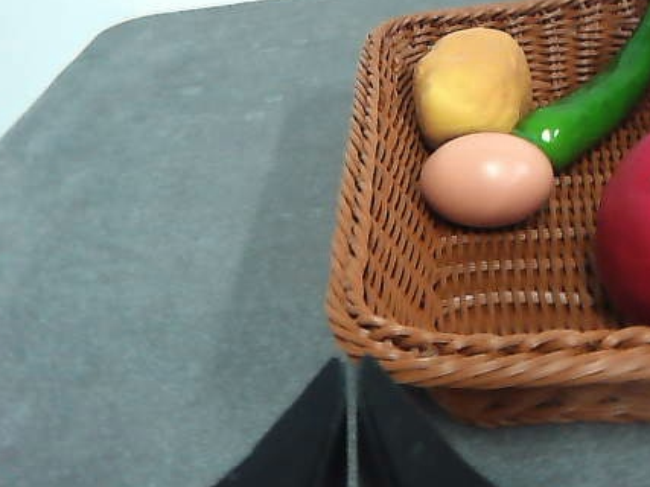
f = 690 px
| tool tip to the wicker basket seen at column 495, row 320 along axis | 0.139 m. |
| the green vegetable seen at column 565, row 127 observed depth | 0.343 m. |
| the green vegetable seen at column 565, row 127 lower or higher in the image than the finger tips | Higher. |
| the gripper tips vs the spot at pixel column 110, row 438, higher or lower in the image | Higher. |
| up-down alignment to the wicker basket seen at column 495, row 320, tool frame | Down by 0.067 m. |
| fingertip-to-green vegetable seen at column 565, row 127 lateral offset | Right by 0.104 m. |
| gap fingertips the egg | 0.193 m. |
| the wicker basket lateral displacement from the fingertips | Right by 0.056 m. |
